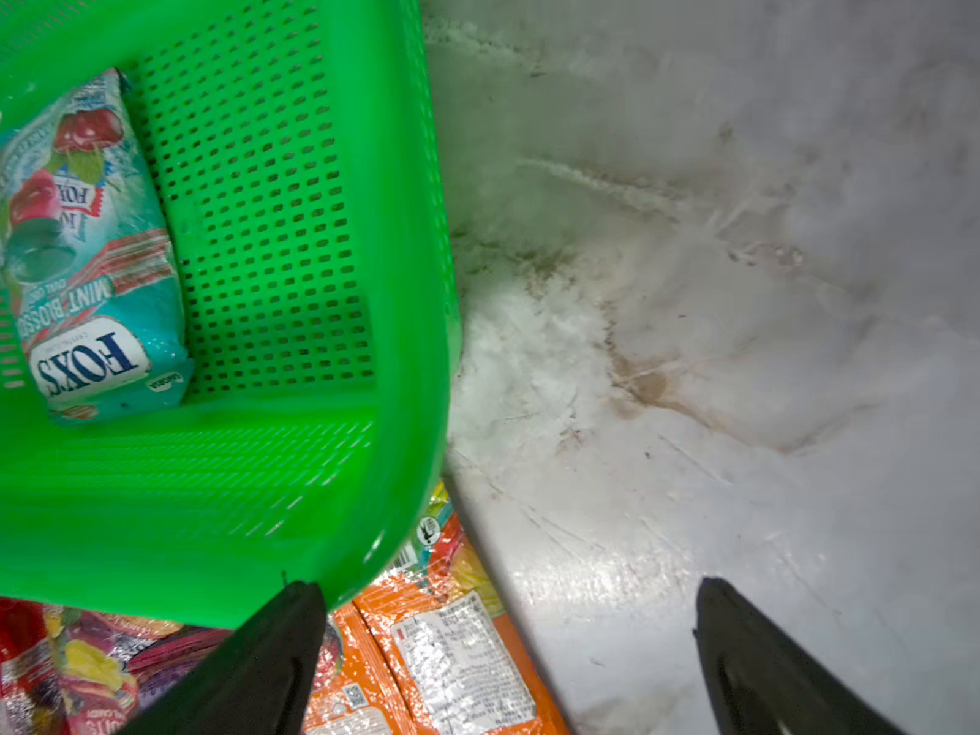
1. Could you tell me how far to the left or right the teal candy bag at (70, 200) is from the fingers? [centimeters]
left by 21.9 centimeters
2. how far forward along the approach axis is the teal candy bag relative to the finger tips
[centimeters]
approximately 15.1 centimeters
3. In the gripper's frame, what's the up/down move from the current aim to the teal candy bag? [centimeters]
up by 6.5 centimeters
